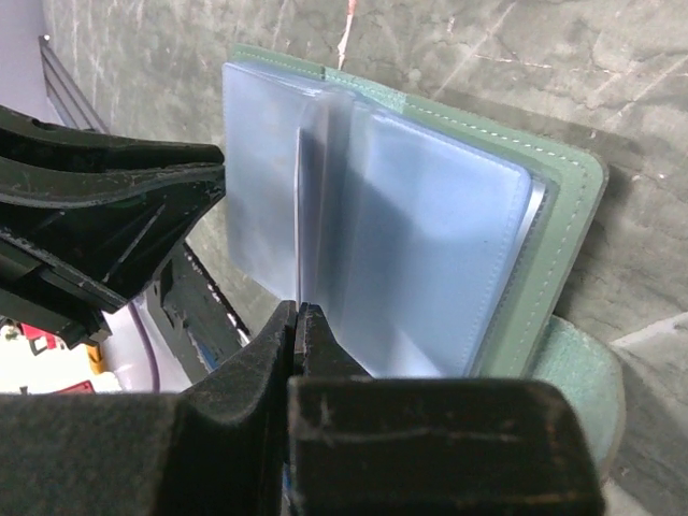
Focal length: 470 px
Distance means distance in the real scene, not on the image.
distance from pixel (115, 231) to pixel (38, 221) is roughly 3.5 cm
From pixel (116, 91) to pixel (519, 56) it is 34.5 cm.
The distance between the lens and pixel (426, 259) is 13.6 cm.
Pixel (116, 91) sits 36.1 cm from the camera.
